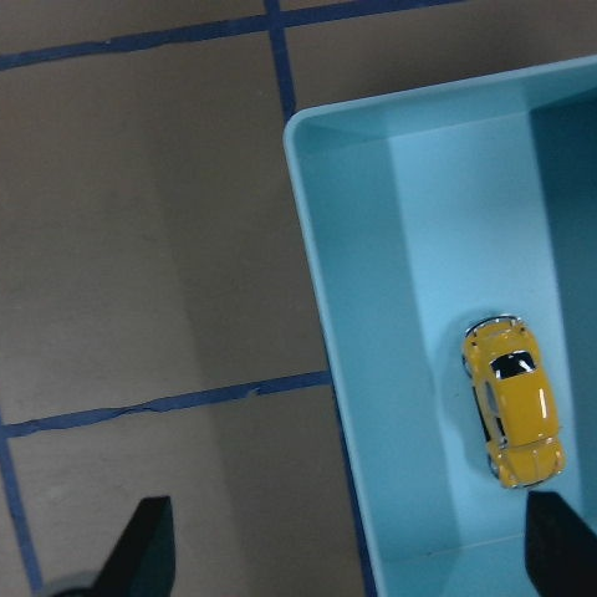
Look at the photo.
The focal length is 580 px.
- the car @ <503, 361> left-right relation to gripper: Right.
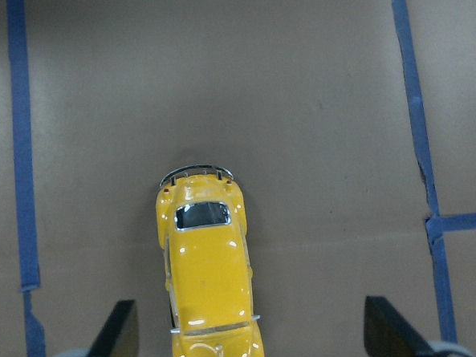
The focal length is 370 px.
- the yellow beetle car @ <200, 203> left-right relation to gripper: Left.
